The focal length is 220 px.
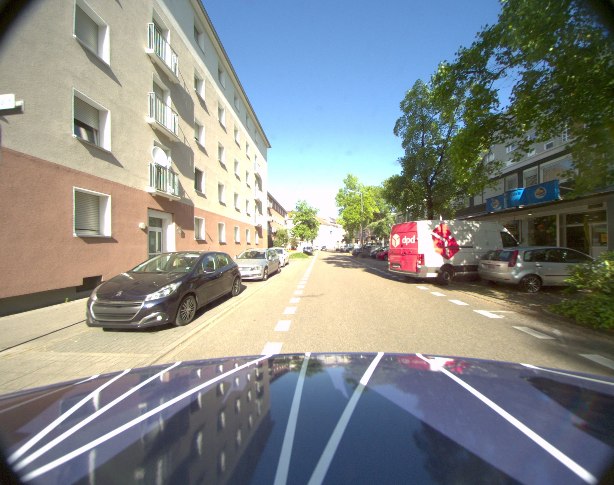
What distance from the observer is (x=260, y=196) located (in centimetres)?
2494

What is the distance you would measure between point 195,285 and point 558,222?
63.5 feet

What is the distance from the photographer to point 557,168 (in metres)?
13.3

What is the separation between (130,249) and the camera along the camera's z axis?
794 centimetres

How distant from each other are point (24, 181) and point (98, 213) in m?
2.01

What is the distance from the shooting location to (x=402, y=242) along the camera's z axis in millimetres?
8821

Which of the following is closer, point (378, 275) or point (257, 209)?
point (378, 275)

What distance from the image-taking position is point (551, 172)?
44.8 ft

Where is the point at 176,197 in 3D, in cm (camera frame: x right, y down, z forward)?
(-640, -231, 1047)

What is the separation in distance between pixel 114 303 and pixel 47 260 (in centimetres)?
389

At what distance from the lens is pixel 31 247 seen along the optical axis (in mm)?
5201

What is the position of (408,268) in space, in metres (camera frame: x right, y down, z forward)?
(3.97, 0.94, 8.49)

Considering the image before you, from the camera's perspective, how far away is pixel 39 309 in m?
5.51

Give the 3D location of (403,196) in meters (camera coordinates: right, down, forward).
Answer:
(7.46, -3.82, 16.96)

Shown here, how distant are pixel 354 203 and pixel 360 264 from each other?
21111mm

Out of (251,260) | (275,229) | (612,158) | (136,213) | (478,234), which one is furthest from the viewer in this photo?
(275,229)

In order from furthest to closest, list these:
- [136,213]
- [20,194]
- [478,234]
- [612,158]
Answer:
[478,234]
[136,213]
[612,158]
[20,194]

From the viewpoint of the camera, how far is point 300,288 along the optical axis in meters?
8.55

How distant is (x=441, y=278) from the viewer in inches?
322

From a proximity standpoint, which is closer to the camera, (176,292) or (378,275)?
(176,292)

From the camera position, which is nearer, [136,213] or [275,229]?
[136,213]

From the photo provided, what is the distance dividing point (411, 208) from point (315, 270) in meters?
8.25

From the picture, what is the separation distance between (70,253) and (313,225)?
83.9 ft
